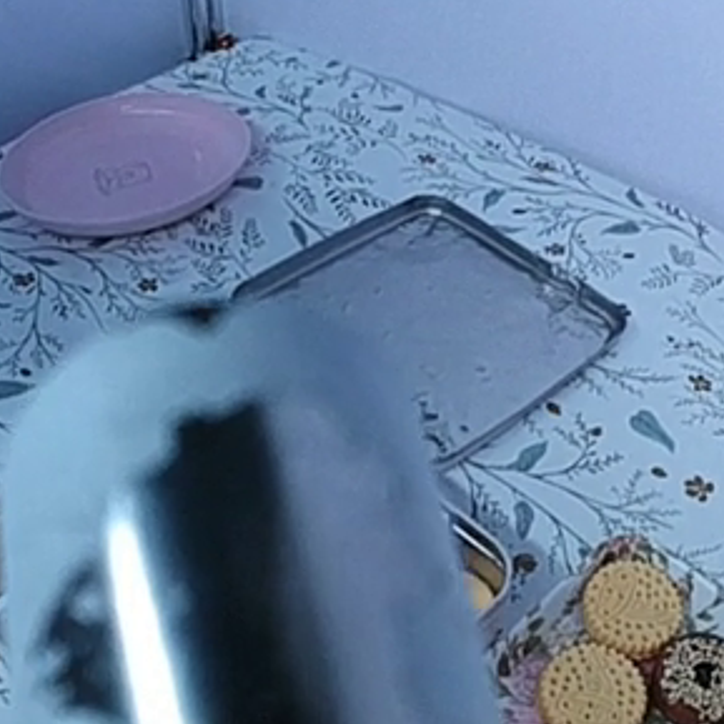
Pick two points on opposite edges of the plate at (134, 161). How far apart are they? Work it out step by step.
Real size ~ 19.5 cm
Edge pixels: (0, 182), (248, 146)
Size in pixels = sqrt((248 - 0)**2 + (182 - 146)**2) = 251 px
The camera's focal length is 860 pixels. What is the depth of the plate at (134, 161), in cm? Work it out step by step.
Distance = focal length * real size / size in pixels = 860 * 19.5 / 251 = 66.8 cm
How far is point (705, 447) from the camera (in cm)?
42.2
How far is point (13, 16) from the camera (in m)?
0.736
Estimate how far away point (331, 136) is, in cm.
68.1
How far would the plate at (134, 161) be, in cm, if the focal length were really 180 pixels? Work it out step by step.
Distance = focal length * real size / size in pixels = 180 * 19.5 / 251 = 14.0 cm
